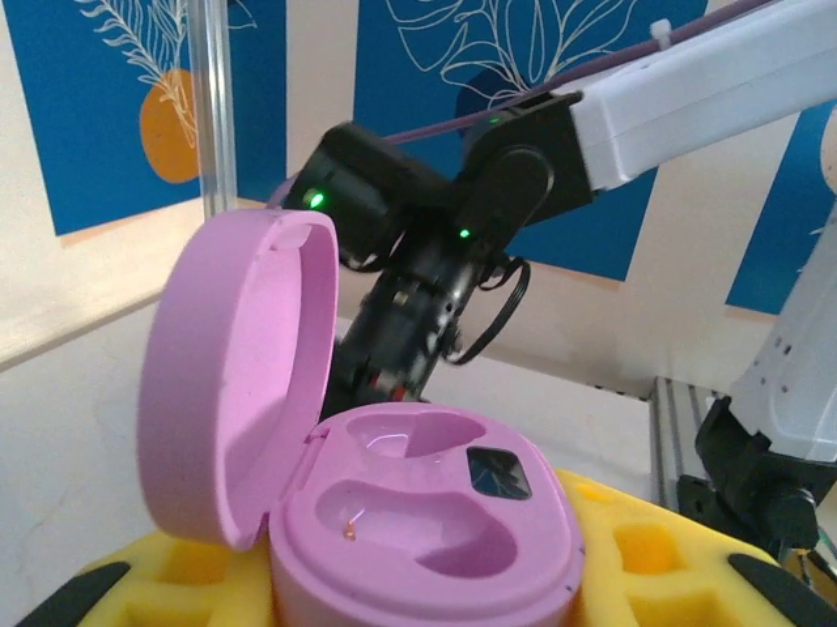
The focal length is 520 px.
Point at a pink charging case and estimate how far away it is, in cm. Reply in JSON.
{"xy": [406, 512], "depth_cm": 6.9}
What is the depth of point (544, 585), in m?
0.056
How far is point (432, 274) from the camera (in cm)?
29.5
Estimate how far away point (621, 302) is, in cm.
70.1
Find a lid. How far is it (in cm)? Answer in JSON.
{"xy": [207, 410], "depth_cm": 4.9}
